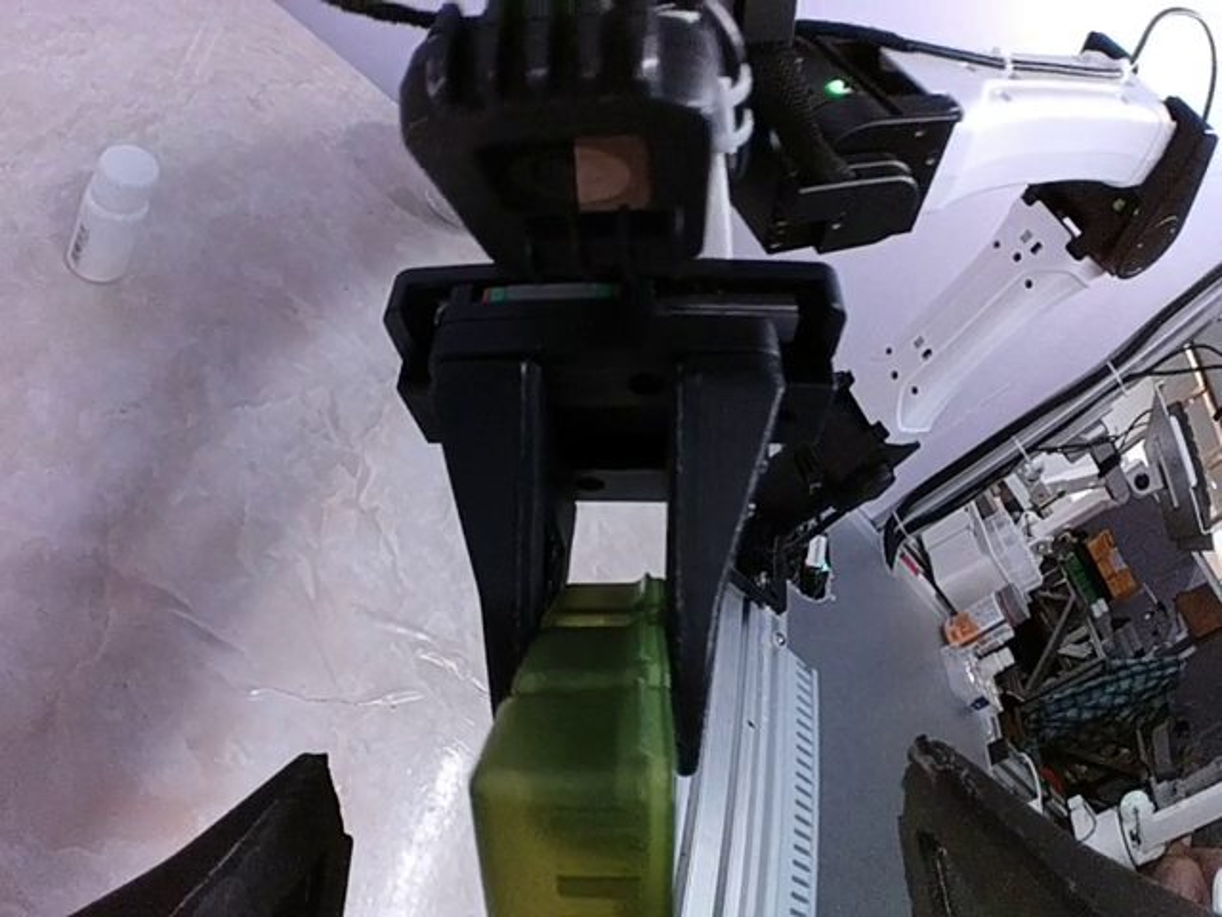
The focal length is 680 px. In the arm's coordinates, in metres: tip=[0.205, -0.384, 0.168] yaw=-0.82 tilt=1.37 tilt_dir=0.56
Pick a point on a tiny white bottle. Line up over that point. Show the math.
Tiny white bottle: pixel (111, 214)
Spot straight below the gripper: (297, 890)
Gap right in the picture ~ -0.181 m
Gap up in the picture ~ 0.196 m
Picture right, in the arm's axes = (cos(yaw), sin(yaw)) = (cos(-0.82), sin(-0.82)) = (0.682, -0.731)
Picture up, in the arm's axes = (-sin(yaw), cos(yaw)) = (0.731, 0.682)
Move = gap right * picture right + gap up * picture up = -0.181 * (0.682, -0.731) + 0.196 * (0.731, 0.682) = (0.020, 0.266) m
Goal = tip + move = (0.205, -0.384) + (0.020, 0.266) = (0.225, -0.118) m
Length of the move = sqrt(0.020**2 + 0.266**2) = 0.267 m
Lined up already (within 0.02 m)? 0.267 >= 0.02, so no
